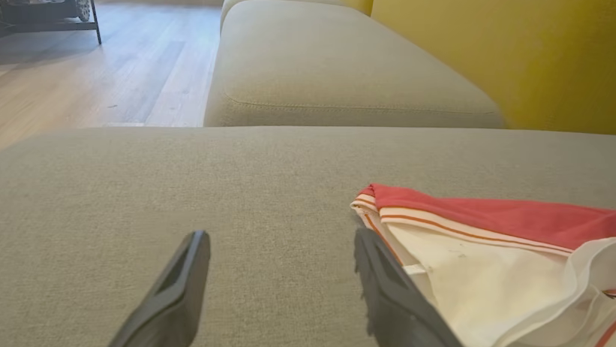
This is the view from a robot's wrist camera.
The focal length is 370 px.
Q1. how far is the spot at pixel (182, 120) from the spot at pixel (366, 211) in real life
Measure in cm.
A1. 118.7

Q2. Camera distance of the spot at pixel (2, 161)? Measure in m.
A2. 0.344

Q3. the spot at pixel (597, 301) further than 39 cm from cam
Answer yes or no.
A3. no

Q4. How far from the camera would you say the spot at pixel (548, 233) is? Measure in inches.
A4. 11.0

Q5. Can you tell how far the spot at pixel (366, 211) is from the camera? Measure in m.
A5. 0.282

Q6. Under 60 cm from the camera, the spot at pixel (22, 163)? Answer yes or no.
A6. yes

